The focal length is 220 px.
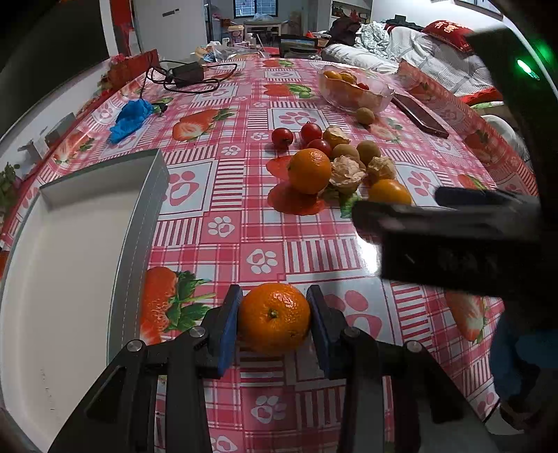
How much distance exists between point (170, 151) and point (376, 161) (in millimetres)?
215

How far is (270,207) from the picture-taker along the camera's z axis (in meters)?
0.16

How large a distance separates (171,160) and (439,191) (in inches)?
10.53

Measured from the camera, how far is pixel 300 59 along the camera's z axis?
454 millimetres

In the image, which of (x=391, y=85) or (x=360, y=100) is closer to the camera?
(x=360, y=100)

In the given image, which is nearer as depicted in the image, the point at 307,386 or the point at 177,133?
the point at 307,386

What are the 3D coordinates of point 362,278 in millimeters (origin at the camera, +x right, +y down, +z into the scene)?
(59, 27, 132)

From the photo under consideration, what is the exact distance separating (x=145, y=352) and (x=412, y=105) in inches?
20.57

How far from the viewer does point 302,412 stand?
89 mm

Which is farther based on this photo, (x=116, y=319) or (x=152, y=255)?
(x=152, y=255)

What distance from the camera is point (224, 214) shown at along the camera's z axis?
0.523 feet

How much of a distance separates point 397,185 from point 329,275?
0.275 ft

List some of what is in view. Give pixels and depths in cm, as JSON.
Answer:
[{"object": "mandarin", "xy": [274, 319], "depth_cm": 9.1}]

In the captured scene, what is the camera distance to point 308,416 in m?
0.09

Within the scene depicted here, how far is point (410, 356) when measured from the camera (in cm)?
5.7

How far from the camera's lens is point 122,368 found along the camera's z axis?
50 mm

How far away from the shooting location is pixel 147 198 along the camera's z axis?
0.441 feet

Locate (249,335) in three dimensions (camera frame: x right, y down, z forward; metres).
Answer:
(-0.011, 0.045, 0.092)
